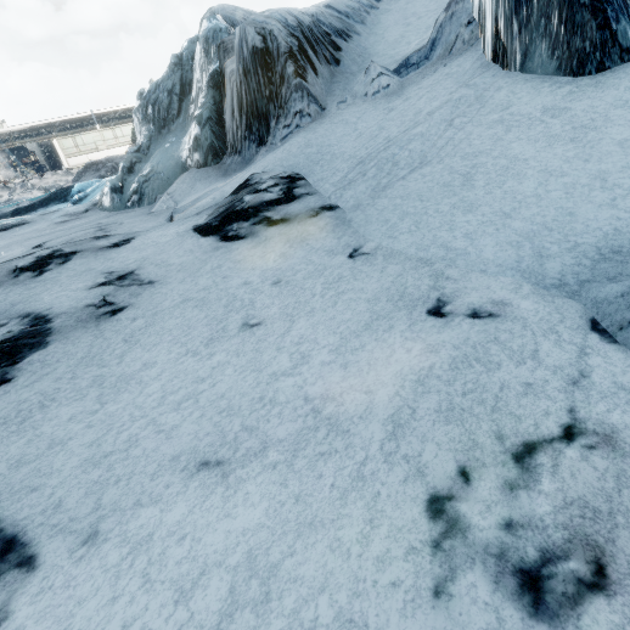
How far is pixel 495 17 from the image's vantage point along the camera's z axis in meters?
4.68

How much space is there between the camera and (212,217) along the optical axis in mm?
5127

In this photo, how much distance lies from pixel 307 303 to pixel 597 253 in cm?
183

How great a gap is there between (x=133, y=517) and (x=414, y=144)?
457 centimetres

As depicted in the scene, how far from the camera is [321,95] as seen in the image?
7.45 metres

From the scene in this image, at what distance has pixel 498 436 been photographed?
1454 millimetres

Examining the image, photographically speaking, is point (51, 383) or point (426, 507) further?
point (51, 383)

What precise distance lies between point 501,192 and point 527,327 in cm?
162

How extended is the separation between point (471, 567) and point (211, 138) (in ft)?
33.4

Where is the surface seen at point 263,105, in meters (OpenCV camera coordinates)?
(-1.07, -4.39, 7.96)

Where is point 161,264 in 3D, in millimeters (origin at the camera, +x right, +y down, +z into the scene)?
(-1632, -546, 4159)

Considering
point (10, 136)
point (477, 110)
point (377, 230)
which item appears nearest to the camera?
point (377, 230)

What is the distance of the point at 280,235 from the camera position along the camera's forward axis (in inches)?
164

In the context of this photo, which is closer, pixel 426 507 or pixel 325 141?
pixel 426 507

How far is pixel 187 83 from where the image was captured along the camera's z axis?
11.6 meters

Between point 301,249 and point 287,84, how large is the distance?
5.34m

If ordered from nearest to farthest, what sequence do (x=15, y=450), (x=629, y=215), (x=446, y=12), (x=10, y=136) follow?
(x=15, y=450), (x=629, y=215), (x=446, y=12), (x=10, y=136)

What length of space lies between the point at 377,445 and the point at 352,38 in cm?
1000

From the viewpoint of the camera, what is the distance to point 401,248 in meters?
3.16

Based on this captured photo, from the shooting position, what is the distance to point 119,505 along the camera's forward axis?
5.35 feet

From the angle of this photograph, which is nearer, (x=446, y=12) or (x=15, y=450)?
(x=15, y=450)

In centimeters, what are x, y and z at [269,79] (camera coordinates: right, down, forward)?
(-92, -477, 769)

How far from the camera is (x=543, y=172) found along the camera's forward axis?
3021mm
